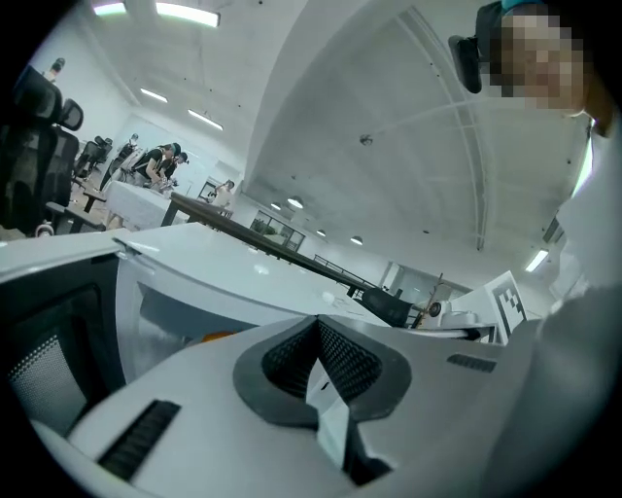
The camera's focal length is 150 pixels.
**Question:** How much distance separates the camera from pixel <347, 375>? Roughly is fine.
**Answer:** 7 cm

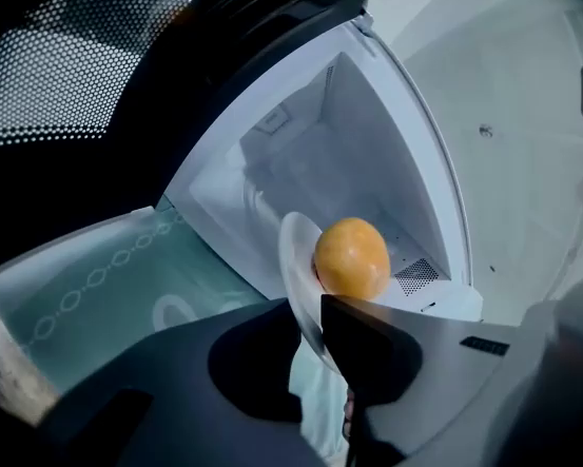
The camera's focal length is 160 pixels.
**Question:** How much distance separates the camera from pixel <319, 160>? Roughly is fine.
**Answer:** 31 cm

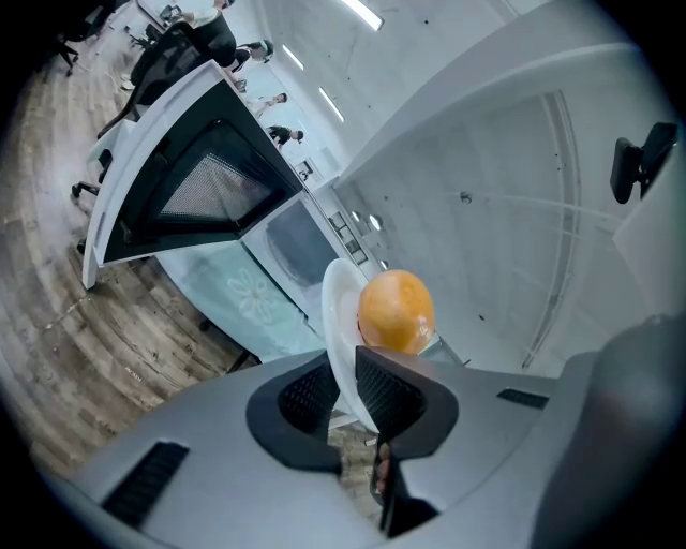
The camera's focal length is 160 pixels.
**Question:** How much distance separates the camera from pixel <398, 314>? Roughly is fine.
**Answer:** 12 cm

